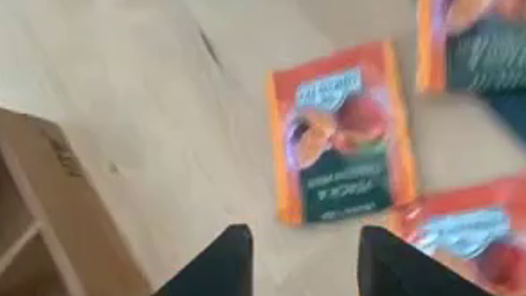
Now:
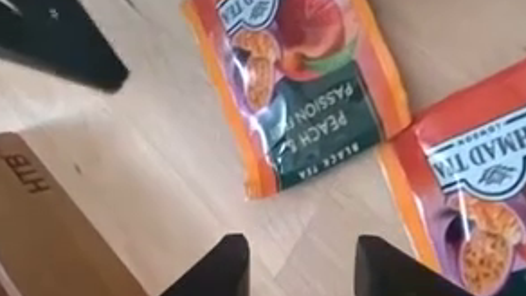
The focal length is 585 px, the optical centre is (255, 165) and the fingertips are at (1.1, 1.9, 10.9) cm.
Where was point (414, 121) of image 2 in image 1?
[417, 199]
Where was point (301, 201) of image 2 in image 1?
[316, 234]
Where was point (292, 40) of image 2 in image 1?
[347, 126]
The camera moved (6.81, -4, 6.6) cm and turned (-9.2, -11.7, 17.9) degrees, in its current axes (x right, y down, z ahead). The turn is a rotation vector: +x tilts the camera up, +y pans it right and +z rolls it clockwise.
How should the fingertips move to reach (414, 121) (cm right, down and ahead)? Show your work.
Match in image 1: (417, 199)
Lens distortion: small
Without the rotation = (417, 199) rotated by (9.2, 11.7, -17.9) degrees = (544, 29)
Disparity in x = 544 - 414 = 130 px
Pixels from centre = 544 - 255 = 289 px
Depth = (focal length × move right - pixels from centre × move ahead) / disparity = (585 × 6.81 - 289 × 6.6) / 130 = (3983.85 - 1907.4) / 130 = 2076.45 / 130 = 16.0 cm
Right of the camera = (x - centre x) × depth / focal length = (414 - 255) × 16.0 / 585 = 4.3 cm
Down from the camera = (y - centre y) × depth / focal length = (121 - 165) × 16.0 / 585 = -1.2 cm
Offset = (right, down, depth) - fingertips = (4.3, -1.2, 16.0) - (1.1, 1.9, 10.9) = (3.2, -3.1, 5.1) cm
Would closing now pinch that exact spot? no
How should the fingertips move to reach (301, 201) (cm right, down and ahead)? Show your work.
Match in image 1: (316, 234)
Lens distortion: small
Without the rotation = (316, 234) rotated by (9.2, 11.7, -17.9) degrees = (444, 100)
Disparity in x = 444 - 301 = 143 px
Pixels from centre = 444 - 255 = 189 px
Depth = (focal length × move right - pixels from centre × move ahead) / disparity = (585 × 6.81 - 189 × 6.6) / 143 = (3983.85 - 1247.4) / 143 = 2736.45 / 143 = 19.1 cm
Right of the camera = (x - centre x) × depth / focal length = (301 - 255) × 19.1 / 585 = 1.5 cm
Down from the camera = (y - centre y) × depth / focal length = (201 - 165) × 19.1 / 585 = 1.2 cm
Offset = (right, down, depth) - fingertips = (1.5, 1.2, 19.1) - (1.1, 1.9, 10.9) = (0.4, -0.7, 8.2) cm
Would closing now pinch that exact spot? no
